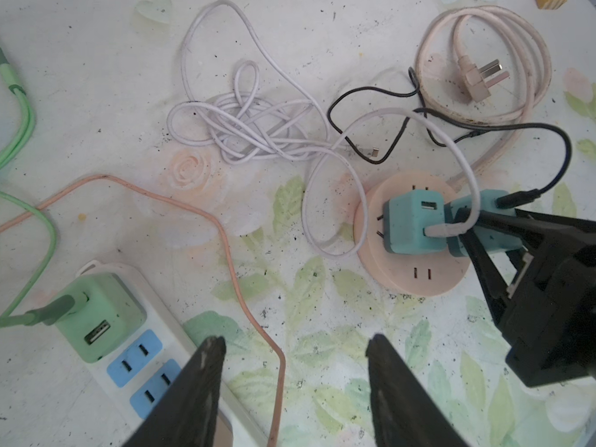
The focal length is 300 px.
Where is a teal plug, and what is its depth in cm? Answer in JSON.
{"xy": [414, 210], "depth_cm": 21.7}
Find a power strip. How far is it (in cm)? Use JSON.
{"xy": [140, 368], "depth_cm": 19.8}
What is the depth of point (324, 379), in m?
0.243
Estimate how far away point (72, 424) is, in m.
0.208
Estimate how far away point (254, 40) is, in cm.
28.7
